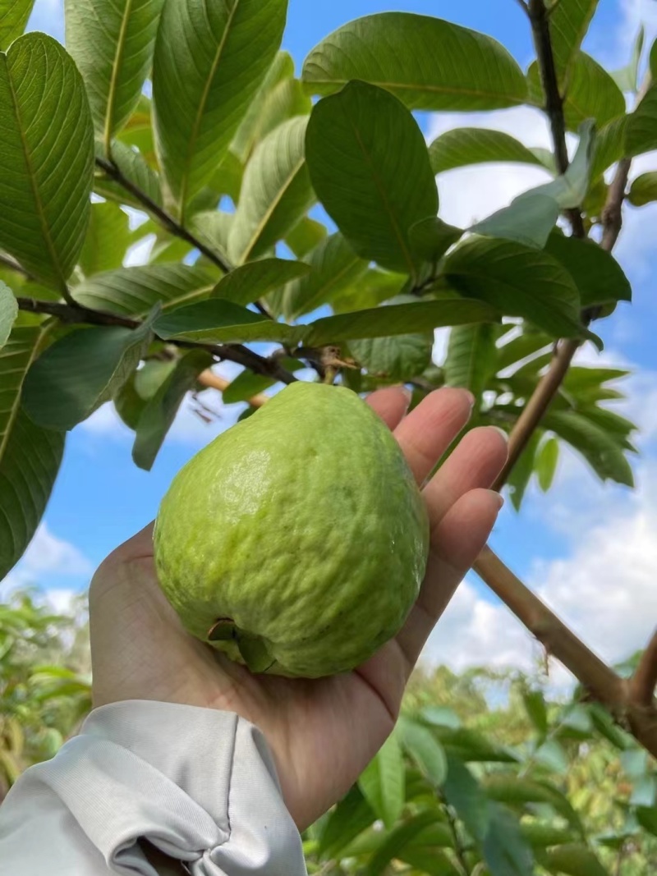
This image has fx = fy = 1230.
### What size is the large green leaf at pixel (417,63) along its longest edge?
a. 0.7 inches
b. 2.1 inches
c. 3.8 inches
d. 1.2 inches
c

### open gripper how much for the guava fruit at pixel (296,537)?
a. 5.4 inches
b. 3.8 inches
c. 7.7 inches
b

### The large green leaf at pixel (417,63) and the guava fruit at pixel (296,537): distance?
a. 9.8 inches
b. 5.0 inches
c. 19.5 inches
a

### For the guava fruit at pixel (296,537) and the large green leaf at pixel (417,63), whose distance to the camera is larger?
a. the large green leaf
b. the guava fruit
a

